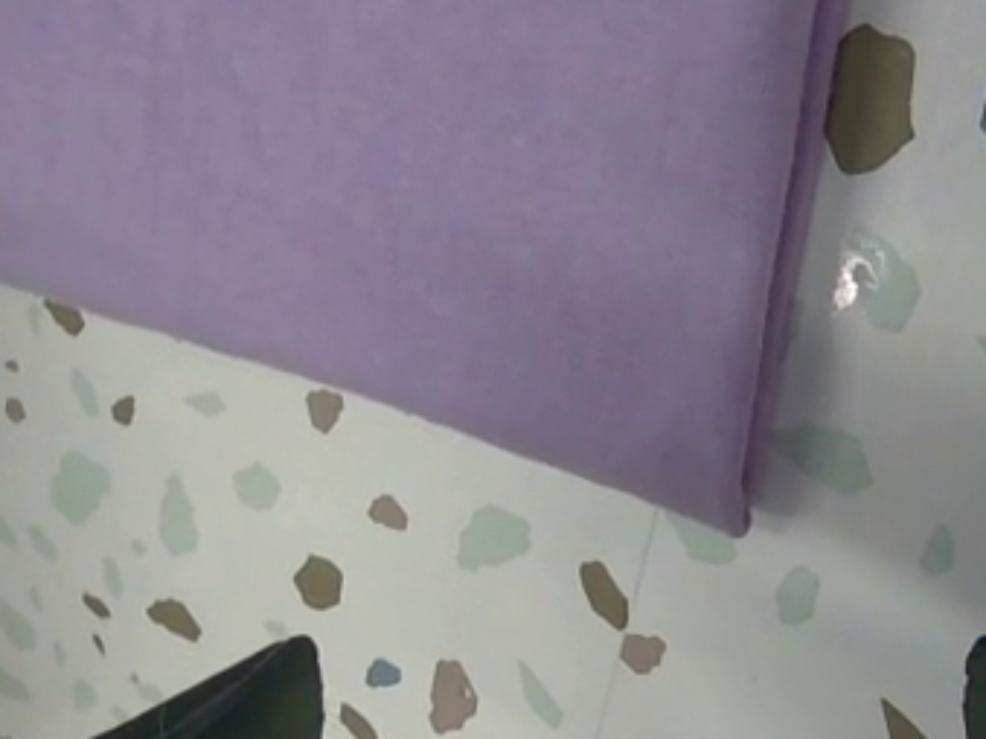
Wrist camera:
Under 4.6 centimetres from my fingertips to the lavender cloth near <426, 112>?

no

